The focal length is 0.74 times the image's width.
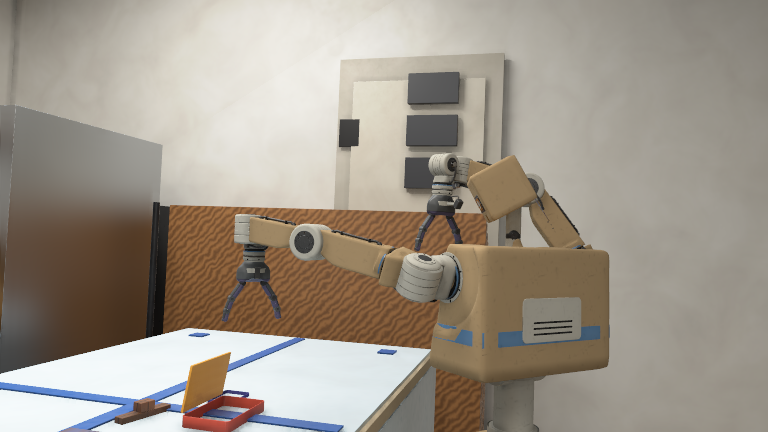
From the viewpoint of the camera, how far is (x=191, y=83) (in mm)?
3872

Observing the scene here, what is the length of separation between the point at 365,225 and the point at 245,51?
1.539m

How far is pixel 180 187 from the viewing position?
3853mm

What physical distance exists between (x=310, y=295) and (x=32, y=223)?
1.396 metres

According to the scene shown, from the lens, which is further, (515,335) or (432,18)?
(432,18)

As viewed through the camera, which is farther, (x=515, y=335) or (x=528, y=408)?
(x=528, y=408)

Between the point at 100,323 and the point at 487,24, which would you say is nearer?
the point at 100,323

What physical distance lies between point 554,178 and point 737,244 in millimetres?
994

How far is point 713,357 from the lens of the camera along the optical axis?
118.51 inches

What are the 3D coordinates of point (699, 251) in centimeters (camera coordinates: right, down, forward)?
(168.8, 19.0, 305.2)

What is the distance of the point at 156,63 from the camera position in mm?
3948

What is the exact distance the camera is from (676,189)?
309.4cm

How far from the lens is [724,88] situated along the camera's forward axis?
3.061 meters

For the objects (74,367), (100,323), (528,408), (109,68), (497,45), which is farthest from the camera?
(109,68)

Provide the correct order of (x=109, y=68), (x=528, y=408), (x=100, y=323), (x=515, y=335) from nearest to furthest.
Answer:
(x=515, y=335) → (x=528, y=408) → (x=100, y=323) → (x=109, y=68)

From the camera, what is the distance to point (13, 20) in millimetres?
4253

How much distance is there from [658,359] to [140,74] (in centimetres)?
374.2

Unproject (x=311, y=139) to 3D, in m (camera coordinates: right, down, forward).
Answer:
(-0.462, -0.487, 3.635)

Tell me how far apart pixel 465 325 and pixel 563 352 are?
26.4 cm

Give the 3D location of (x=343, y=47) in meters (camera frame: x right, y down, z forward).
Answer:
(-0.256, -1.067, 3.612)

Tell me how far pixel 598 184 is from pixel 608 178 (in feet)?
0.204

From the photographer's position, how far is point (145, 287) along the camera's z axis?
326.8cm

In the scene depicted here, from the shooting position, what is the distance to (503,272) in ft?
4.125
